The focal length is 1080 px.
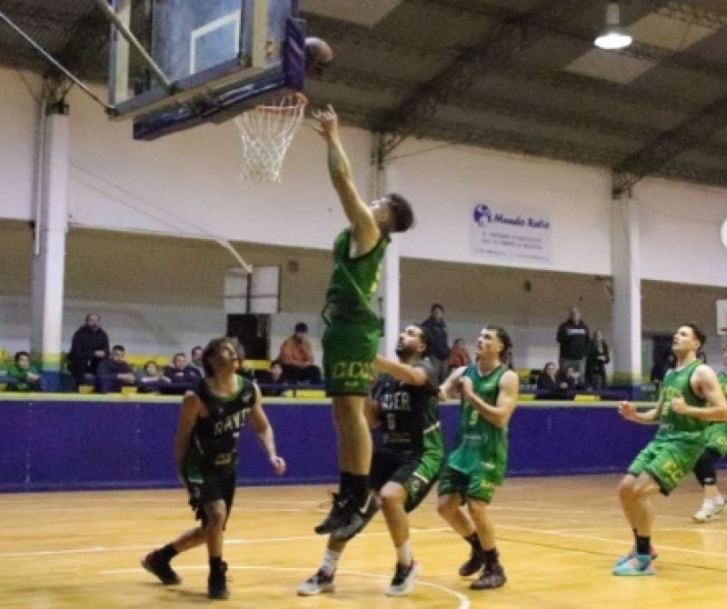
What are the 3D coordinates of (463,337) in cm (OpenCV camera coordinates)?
(240, 79, 2572)

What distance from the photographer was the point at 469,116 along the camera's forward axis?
2222 centimetres

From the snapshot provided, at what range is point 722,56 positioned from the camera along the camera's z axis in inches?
843

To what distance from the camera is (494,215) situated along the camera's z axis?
2341 cm

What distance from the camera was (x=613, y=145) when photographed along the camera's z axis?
80.1 feet

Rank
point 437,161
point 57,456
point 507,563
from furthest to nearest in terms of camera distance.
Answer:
1. point 437,161
2. point 57,456
3. point 507,563

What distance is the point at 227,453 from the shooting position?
7.14 meters

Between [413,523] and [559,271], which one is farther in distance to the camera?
[559,271]

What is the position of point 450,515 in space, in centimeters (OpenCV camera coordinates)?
(63, 154, 785)

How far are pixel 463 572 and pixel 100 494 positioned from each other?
8541mm

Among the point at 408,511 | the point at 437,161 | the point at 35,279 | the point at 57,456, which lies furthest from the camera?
the point at 437,161

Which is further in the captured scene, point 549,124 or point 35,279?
point 549,124

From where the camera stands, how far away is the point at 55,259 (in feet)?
59.8

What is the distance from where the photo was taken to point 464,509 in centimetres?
1210

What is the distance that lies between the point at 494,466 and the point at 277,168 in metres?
8.72

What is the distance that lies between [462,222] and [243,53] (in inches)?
632

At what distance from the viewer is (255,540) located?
1021 centimetres

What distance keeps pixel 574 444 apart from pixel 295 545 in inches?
465

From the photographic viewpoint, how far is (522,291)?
26.6 meters

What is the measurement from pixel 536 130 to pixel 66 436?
1247cm

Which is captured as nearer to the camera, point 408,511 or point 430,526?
point 408,511

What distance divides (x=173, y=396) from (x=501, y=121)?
32.8ft

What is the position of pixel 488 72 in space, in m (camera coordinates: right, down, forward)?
(2.38, -4.43, 20.50)
